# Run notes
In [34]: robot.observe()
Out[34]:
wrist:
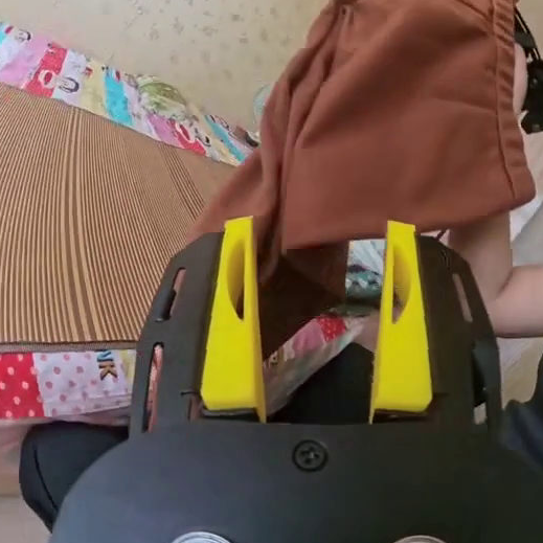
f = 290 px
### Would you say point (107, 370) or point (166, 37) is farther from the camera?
Point (166, 37).

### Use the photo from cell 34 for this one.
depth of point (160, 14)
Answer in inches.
About 50.6 inches.

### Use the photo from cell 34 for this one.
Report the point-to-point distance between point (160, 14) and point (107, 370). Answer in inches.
About 75.7 inches.

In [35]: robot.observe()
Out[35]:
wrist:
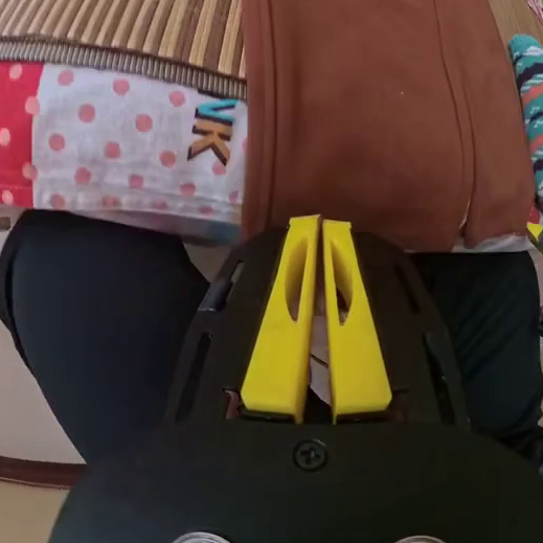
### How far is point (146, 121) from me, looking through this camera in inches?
About 5.7 inches.

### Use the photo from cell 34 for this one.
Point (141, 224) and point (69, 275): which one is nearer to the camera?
Point (69, 275).

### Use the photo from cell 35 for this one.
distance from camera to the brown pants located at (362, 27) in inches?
About 6.8 inches.

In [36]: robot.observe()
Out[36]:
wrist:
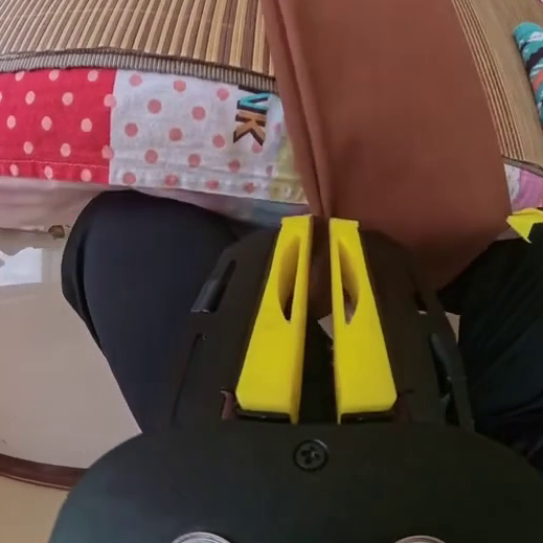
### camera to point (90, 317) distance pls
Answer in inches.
About 9.2 inches.

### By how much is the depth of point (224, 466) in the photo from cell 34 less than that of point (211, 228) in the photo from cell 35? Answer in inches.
6.6 inches.

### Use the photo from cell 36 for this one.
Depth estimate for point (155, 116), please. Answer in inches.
About 7.2 inches.

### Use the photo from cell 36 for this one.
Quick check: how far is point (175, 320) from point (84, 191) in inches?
About 5.1 inches.

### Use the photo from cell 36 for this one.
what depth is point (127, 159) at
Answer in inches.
About 7.6 inches.

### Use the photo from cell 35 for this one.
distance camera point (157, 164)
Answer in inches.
About 6.4 inches.

